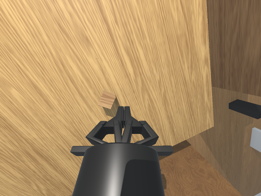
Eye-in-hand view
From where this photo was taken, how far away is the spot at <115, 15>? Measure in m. It's roughly 0.176 m from the lens.
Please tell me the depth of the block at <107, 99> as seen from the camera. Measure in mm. About 195 mm from the camera.
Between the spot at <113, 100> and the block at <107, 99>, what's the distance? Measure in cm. 1.3 cm or so.
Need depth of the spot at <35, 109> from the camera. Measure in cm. About 20.1 cm from the camera.
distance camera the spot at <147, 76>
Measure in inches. Close to 8.8 in.
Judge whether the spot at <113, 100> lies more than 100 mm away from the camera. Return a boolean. True
